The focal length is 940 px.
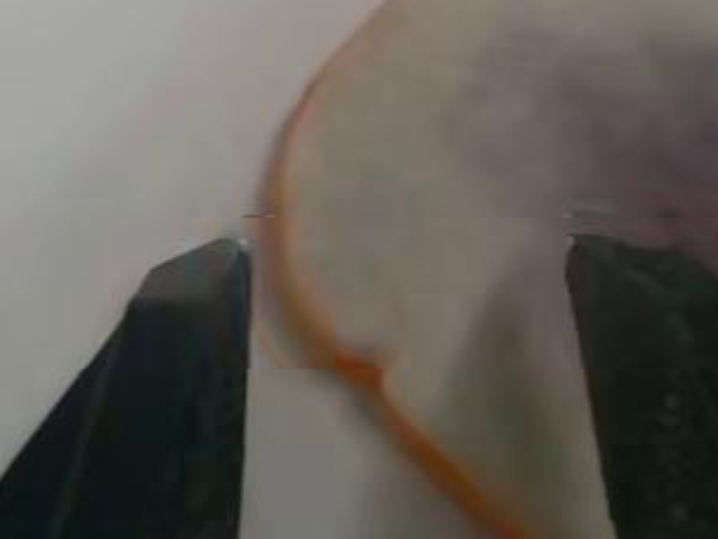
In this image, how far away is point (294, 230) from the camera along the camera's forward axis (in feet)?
0.40

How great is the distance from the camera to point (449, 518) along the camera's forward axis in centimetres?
11.4

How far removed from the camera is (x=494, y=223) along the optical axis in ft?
0.41

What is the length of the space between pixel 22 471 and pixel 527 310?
69 mm

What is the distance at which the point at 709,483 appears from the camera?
0.236 feet

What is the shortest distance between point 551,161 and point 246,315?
0.162 ft

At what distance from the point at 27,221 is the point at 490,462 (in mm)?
70

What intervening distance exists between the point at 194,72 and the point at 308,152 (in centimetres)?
2.9

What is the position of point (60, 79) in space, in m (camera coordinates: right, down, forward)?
(-0.046, -0.029, 0.139)

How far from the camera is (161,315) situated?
0.09m

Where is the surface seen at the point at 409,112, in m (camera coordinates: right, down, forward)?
(0.007, -0.022, 0.131)

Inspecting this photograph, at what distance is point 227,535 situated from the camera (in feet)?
0.31

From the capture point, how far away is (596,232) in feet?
0.41

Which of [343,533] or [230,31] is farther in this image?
[230,31]

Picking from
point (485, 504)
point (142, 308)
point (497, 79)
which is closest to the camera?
point (142, 308)

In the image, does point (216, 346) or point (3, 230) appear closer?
point (216, 346)

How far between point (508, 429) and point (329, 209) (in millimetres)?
36

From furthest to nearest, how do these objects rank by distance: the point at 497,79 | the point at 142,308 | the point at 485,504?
the point at 497,79 > the point at 485,504 > the point at 142,308

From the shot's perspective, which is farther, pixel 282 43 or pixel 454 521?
pixel 282 43

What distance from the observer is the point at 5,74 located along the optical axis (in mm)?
138

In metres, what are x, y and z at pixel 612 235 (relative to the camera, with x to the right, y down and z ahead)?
(0.034, -0.005, 0.126)

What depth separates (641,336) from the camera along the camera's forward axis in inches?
3.54
